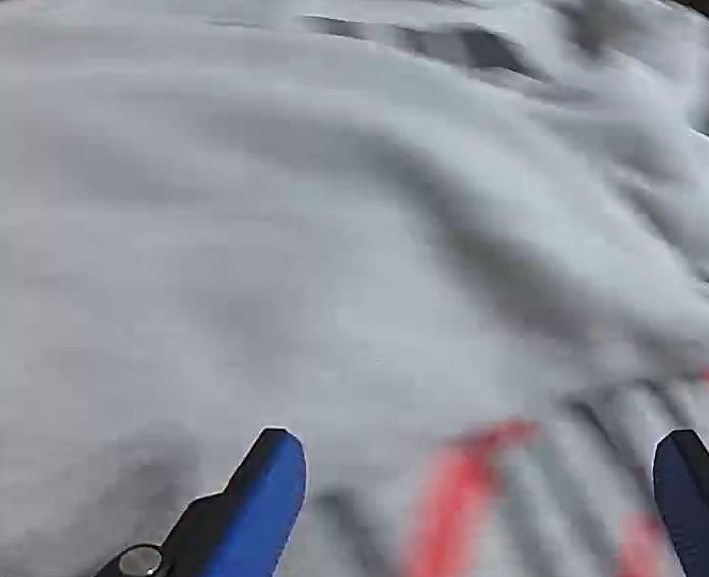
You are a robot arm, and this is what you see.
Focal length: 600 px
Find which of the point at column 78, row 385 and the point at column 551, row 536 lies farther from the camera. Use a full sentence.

Of the point at column 78, row 385 and the point at column 551, row 536, the one sitting further away is the point at column 551, row 536.

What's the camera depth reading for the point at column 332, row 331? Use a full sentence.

The z-distance from the camera to the point at column 332, row 331 is 19.5 centimetres.

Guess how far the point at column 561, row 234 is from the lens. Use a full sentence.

The camera sees the point at column 561, row 234 at a depth of 24.5 centimetres.

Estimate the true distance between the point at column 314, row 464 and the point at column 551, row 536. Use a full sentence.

The segment joining the point at column 314, row 464 and the point at column 551, row 536 has a length of 8.4 centimetres.

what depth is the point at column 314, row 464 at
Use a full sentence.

The estimated depth of the point at column 314, row 464 from the camera is 17.4 centimetres.

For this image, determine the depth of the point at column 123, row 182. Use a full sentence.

The point at column 123, row 182 lies at roughly 19.2 centimetres from the camera.

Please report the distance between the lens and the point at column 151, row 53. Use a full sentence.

Measured from the camera, the point at column 151, row 53 is 21.8 centimetres away.

